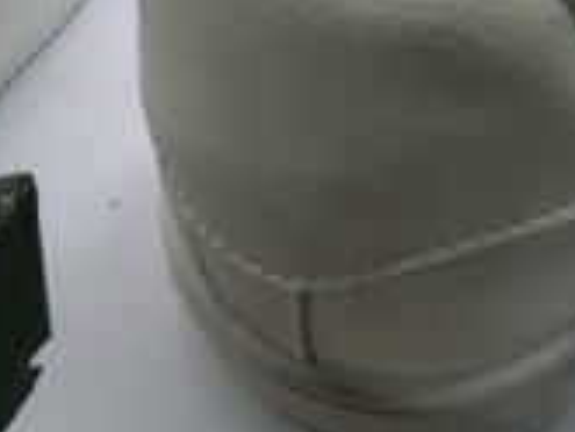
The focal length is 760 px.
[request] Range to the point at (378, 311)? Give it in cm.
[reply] 9.2 cm
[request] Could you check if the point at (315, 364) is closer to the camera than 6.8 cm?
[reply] No
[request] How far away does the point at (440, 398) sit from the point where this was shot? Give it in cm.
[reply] 10.7 cm
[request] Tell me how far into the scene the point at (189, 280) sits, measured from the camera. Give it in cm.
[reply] 11.9 cm
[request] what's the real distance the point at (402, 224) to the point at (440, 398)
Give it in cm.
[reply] 3.7 cm
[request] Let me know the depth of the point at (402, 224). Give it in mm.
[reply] 81 mm
